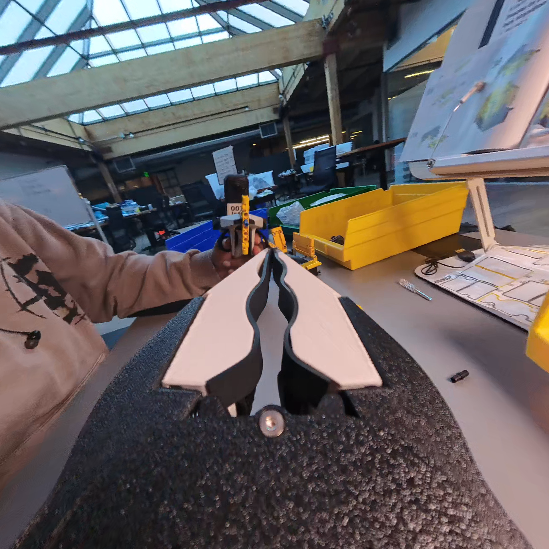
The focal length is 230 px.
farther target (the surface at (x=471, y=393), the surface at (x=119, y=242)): The surface at (x=119, y=242).
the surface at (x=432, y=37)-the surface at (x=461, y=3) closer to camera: The surface at (x=461, y=3).
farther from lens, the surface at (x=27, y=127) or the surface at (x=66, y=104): The surface at (x=27, y=127).
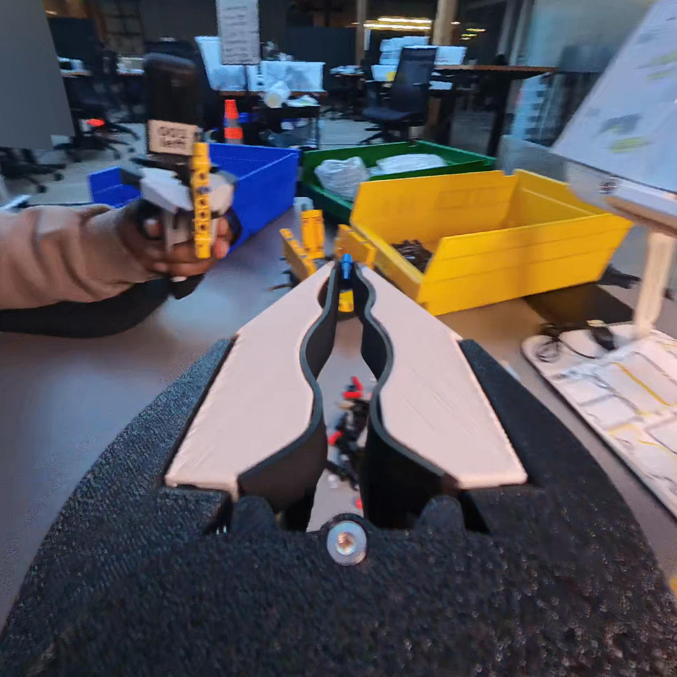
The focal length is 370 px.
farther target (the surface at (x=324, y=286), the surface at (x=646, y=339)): The surface at (x=646, y=339).
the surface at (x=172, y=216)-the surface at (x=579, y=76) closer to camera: The surface at (x=172, y=216).
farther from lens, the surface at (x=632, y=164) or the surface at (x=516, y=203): The surface at (x=516, y=203).
